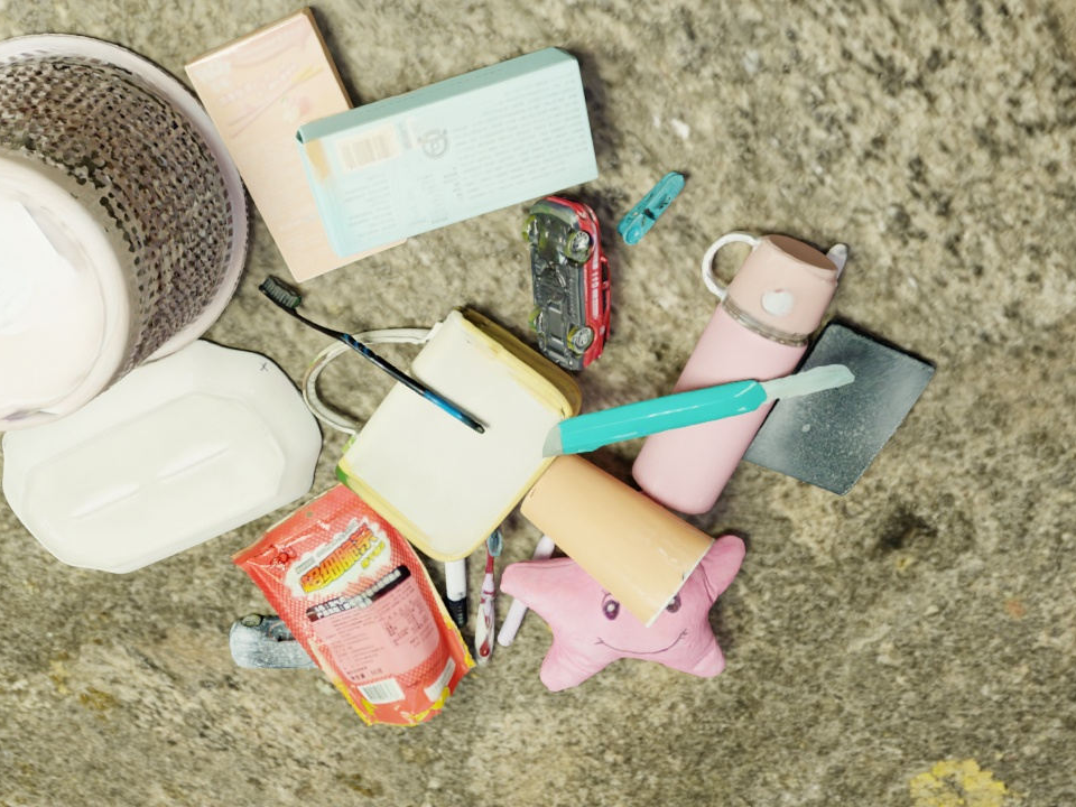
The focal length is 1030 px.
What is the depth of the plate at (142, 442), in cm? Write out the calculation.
Edge pixels: (17, 519), (299, 390)
True size across the view ≈ 23.8 cm
Size in pixels = √((299 − 17)² + (519 − 390)²) = 310 px
Depth = focal length × true size / size in pixels = 1030 × 23.8 / 310 = 79.1 cm
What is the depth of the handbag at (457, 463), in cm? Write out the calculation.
Edge pixels: (529, 347), (397, 530)
True size across the view ≈ 16.3 cm
Size in pixels = √((529 − 397)² + (530 − 347)²) = 226 px
Depth = focal length × true size / size in pixels = 1030 × 16.3 / 226 = 74.3 cm
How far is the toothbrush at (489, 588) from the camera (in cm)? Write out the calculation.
Edge pixels: (492, 533), (483, 664)
True size across the view ≈ 10.7 cm
Size in pixels = √((492 − 483)² + (664 − 533)²) = 131 px
Depth = focal length × true size / size in pixels = 1030 × 10.7 / 131 = 84.1 cm
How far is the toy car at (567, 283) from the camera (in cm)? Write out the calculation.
Edge pixels: (562, 198), (575, 370)
True size across the view ≈ 11.6 cm
Size in pixels = √((575 − 562)² + (370 − 198)²) = 172 px
Depth = focal length × true size / size in pixels = 1030 × 11.6 / 172 = 69.5 cm
